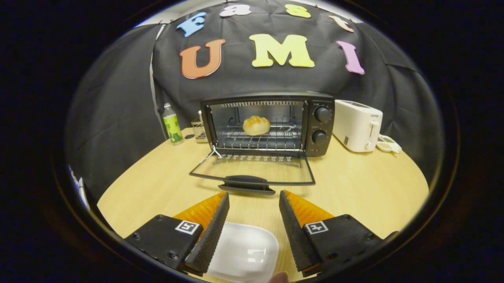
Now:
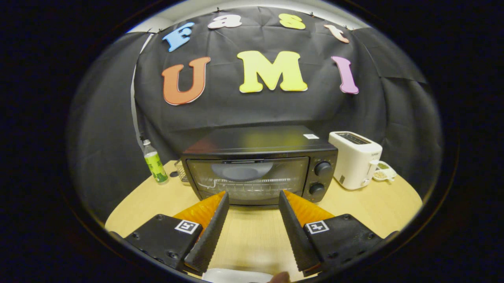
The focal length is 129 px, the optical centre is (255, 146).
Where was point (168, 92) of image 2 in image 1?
[186, 68]
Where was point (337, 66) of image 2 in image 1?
[342, 49]
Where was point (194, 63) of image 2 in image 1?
[210, 44]
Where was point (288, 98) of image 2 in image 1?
[297, 72]
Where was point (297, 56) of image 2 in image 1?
[304, 38]
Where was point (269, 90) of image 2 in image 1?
[279, 65]
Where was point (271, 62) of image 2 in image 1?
[280, 43]
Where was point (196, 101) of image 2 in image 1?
[212, 74]
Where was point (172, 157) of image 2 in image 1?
[188, 125]
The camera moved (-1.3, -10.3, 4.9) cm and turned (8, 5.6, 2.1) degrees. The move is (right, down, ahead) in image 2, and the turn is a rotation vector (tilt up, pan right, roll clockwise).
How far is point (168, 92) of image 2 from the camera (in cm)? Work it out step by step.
Same point in image 1: (186, 68)
Lens distortion: too large to triangulate
Depth: about 53.8 cm
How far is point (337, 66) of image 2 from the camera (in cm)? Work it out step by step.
Same point in image 1: (342, 49)
Lens distortion: too large to triangulate
Depth: about 48.6 cm
